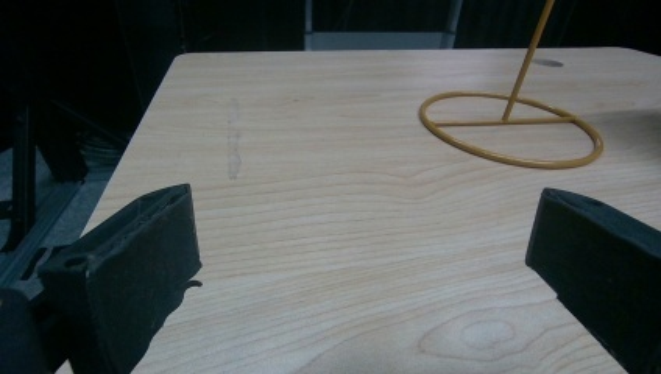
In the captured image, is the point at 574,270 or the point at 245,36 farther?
the point at 245,36

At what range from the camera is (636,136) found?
0.315m

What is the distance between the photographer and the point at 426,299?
0.514 feet

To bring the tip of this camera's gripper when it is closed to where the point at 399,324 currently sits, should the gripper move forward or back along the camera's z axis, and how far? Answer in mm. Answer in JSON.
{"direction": "forward", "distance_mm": 32}

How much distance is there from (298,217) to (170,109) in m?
0.205

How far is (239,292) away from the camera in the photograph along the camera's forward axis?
0.157 metres

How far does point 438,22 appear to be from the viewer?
190.4 centimetres

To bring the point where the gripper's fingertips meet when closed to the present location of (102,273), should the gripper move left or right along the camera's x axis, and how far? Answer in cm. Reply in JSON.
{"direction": "left", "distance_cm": 4.7}

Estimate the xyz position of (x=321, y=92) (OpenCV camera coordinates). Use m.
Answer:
(-0.010, -0.106, 0.377)

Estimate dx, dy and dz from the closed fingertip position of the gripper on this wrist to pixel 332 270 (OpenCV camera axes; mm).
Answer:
(-9, 34, 56)

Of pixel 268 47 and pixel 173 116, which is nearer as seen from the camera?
pixel 173 116

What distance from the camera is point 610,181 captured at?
24.8 cm

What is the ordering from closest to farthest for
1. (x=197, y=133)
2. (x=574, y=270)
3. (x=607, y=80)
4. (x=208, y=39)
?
(x=574, y=270) → (x=197, y=133) → (x=607, y=80) → (x=208, y=39)

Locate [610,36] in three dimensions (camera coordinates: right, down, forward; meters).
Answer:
(1.015, -0.548, 1.220)

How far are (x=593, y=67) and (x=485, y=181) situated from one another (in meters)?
0.434

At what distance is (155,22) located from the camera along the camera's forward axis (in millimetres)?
1245

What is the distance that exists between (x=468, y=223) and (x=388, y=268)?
65 millimetres

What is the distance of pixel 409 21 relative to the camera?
1.886 meters

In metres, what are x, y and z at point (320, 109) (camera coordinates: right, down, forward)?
(-0.010, -0.077, 0.338)

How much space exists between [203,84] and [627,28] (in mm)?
1479

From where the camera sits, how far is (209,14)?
5.750ft

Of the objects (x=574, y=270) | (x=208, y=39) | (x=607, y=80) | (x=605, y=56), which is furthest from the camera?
(x=208, y=39)

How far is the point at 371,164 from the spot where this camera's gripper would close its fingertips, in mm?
145

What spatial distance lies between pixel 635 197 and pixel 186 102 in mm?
386

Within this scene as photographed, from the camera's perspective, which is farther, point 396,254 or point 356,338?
point 396,254

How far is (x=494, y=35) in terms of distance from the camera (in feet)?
7.401

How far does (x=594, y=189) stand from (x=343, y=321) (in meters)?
0.212
